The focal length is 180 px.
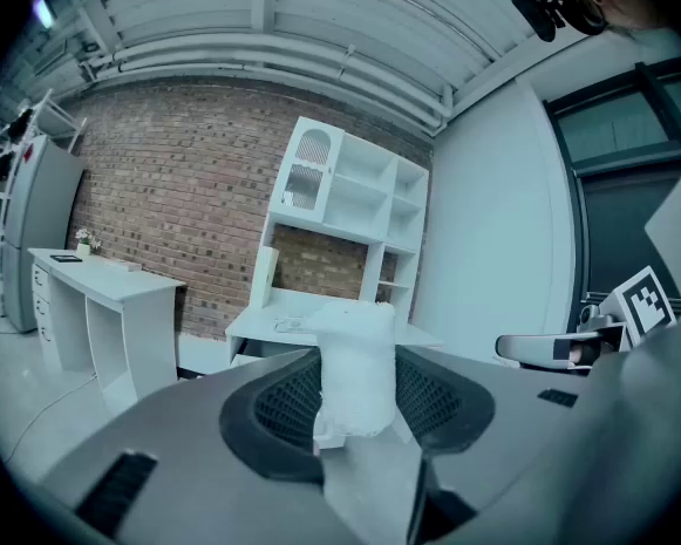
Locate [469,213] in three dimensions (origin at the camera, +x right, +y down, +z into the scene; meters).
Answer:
(0.965, -0.438, 1.100)

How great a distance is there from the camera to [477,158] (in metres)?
1.02

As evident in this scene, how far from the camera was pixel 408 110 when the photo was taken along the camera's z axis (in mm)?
1098

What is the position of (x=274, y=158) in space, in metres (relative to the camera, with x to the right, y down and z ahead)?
(-0.480, -0.810, 1.099)

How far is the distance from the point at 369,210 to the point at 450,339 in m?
1.13

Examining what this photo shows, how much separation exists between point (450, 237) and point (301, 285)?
121.1cm

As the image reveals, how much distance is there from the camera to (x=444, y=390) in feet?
0.20

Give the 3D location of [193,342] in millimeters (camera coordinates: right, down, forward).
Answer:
(-992, 480, 974)

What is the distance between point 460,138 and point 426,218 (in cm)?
84.2

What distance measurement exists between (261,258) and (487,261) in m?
1.35

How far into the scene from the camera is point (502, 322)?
0.79 meters

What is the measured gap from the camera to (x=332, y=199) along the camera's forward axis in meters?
1.18

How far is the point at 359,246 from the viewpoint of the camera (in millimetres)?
1335

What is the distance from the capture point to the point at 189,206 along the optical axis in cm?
95.9

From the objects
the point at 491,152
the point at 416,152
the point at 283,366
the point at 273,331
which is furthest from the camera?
the point at 416,152

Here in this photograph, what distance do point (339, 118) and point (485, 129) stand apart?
48.26 inches

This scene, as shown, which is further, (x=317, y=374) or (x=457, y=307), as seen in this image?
(x=457, y=307)

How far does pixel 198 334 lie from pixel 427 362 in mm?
1467

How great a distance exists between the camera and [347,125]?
122.7 cm

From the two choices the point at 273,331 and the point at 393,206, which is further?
the point at 393,206

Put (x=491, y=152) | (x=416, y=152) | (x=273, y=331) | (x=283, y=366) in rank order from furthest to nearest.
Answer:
(x=416, y=152) → (x=491, y=152) → (x=273, y=331) → (x=283, y=366)

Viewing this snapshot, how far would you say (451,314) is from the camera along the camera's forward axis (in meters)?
1.15

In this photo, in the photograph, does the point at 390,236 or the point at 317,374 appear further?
the point at 390,236
